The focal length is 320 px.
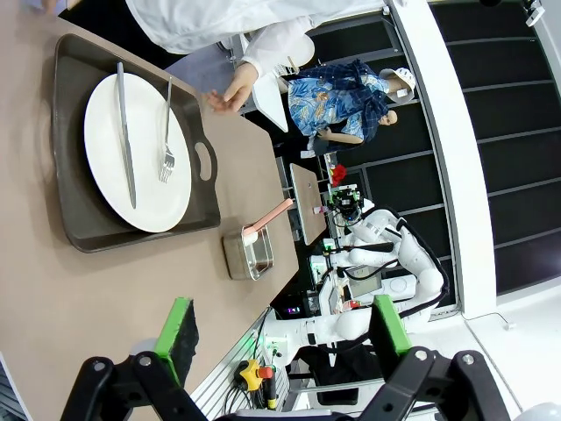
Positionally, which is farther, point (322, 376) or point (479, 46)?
point (479, 46)

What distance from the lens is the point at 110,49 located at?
41.4cm

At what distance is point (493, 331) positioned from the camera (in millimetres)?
3549

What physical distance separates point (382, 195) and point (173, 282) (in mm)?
4561

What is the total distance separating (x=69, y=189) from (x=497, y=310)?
5.430 m

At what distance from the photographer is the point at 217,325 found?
1.960ft

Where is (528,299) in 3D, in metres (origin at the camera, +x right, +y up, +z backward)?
(4.015, -1.354, -3.897)

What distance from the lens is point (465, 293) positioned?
13.941 ft

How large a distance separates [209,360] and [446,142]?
14.919 feet

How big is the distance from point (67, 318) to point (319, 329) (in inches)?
38.10

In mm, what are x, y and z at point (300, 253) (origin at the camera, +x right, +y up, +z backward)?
(147, -264, -2238)

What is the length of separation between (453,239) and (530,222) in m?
1.450

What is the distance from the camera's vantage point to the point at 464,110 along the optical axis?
396.5 centimetres

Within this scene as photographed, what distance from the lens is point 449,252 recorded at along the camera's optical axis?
14.835ft

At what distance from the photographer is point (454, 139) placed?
4046 millimetres

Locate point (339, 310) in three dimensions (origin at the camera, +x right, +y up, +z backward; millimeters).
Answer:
(536, -848, -2719)

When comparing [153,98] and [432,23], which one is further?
[432,23]

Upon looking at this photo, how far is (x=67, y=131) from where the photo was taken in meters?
0.326

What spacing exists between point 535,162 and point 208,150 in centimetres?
533.7

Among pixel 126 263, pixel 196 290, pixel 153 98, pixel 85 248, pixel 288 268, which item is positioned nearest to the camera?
pixel 85 248

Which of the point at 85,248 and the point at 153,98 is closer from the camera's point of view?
the point at 85,248

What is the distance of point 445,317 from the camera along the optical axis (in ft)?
14.606

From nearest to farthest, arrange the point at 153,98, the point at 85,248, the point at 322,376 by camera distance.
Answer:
the point at 85,248 < the point at 153,98 < the point at 322,376
